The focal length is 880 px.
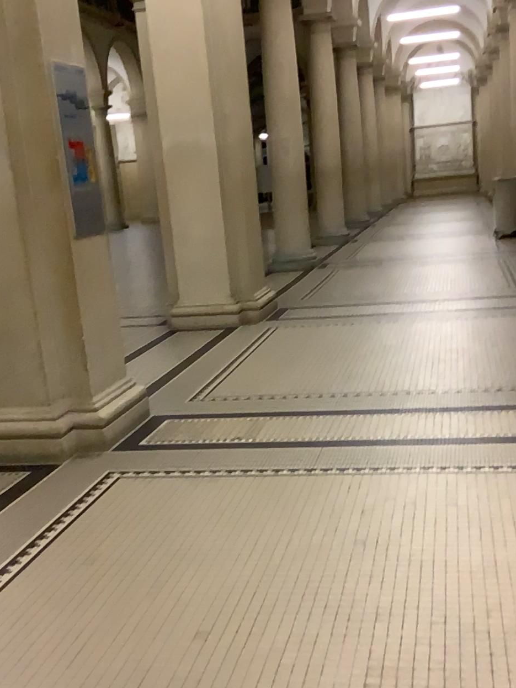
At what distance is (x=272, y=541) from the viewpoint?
11.3 ft

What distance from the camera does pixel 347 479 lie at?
408 cm

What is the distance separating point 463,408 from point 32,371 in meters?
2.40

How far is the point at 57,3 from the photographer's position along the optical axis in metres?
4.63

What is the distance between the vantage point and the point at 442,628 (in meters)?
2.65

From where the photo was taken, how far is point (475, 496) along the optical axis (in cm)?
369

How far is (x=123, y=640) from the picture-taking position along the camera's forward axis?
2.76 m

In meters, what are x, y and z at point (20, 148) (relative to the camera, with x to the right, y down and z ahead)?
(-1.23, -1.01, 4.63)

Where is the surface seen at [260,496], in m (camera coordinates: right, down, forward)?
(0.01, 0.69, 3.98)

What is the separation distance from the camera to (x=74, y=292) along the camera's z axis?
486cm

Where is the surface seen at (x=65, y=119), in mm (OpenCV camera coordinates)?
(-1018, -1190, 4733)

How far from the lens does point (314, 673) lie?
2480mm

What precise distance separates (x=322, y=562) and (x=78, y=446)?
2.06m

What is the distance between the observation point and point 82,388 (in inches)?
195
